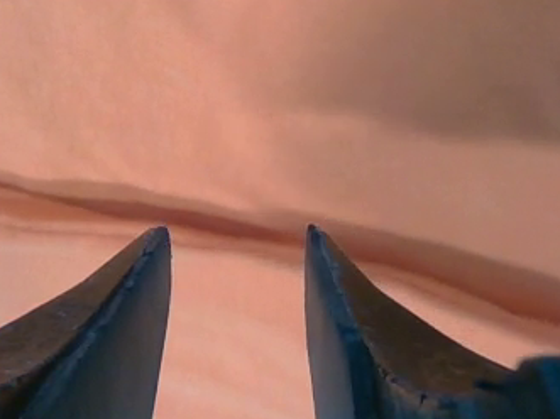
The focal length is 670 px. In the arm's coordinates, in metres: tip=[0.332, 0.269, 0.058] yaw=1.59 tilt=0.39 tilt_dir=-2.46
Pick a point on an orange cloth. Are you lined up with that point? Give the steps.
Orange cloth: pixel (445, 14)
Going straight down, the gripper lands at: (282, 142)
Error right in the image ~ 0.039 m
Error up in the image ~ 0.041 m
Image right, in the arm's axes = (cos(yaw), sin(yaw)) = (cos(1.59), sin(1.59)) = (-0.019, 1.000)
Image up, in the arm's axes = (-sin(yaw), cos(yaw)) = (-1.000, -0.019)
Move = error right * image right + error up * image up = 0.039 * (-0.019, 1.000) + 0.041 * (-1.000, -0.019) = (-0.042, 0.038) m
Goal = tip + move = (0.332, 0.269) + (-0.042, 0.038) = (0.290, 0.307) m
Distance to move = sqrt((-0.042)**2 + 0.038**2) = 0.057 m
Lined up (within 0.02 m)? 0.057 >= 0.02, so no
